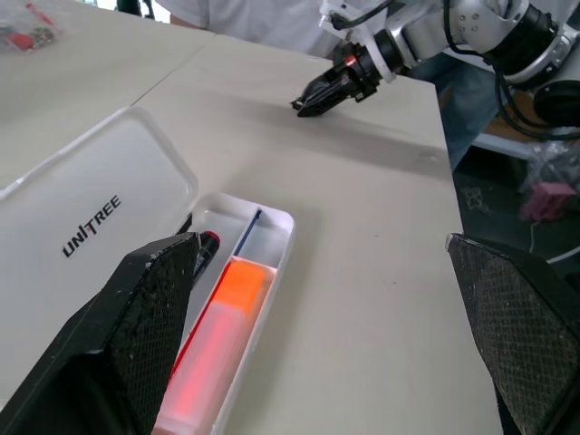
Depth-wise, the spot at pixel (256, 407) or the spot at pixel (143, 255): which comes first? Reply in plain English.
The closer one is the spot at pixel (143, 255).

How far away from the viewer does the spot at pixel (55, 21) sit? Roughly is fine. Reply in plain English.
The depth is 56 cm.

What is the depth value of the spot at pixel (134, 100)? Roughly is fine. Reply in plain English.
Close to 43 cm.

